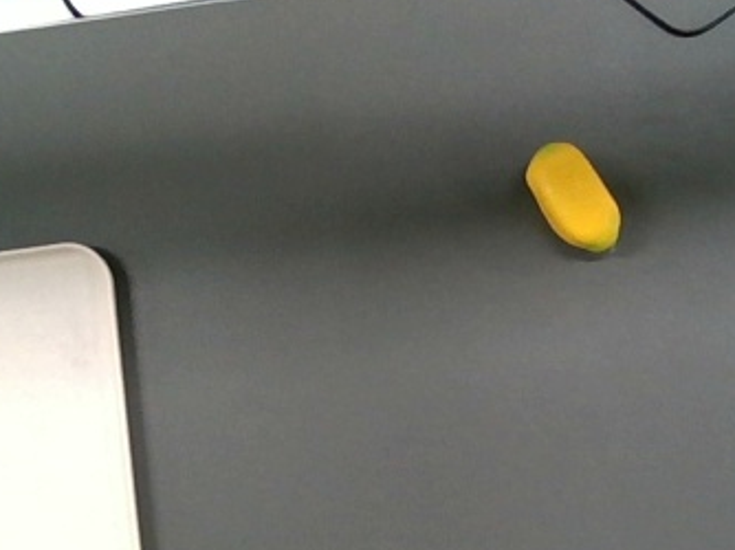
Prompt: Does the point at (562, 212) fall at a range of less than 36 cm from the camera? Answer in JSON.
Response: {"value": false}

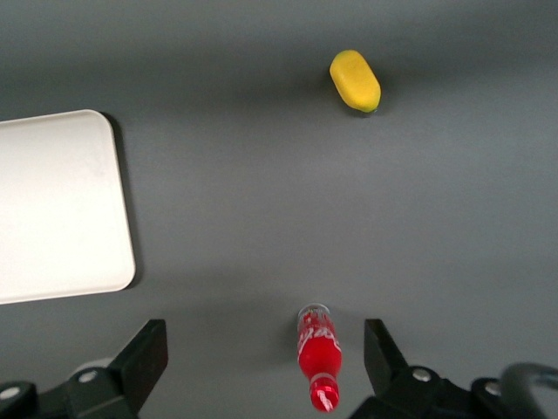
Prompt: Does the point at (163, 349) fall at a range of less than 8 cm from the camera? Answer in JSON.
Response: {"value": false}

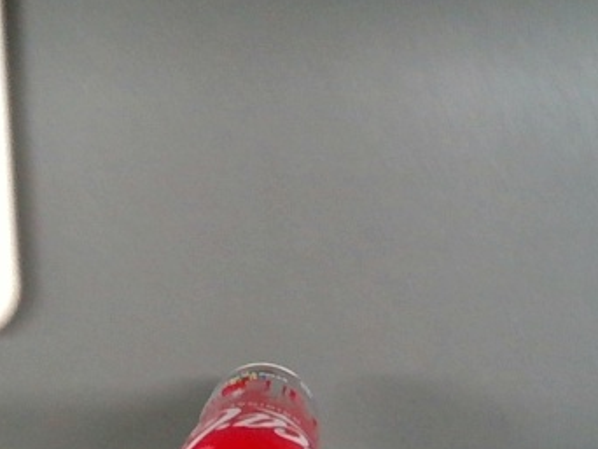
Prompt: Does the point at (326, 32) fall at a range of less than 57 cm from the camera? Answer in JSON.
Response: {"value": true}

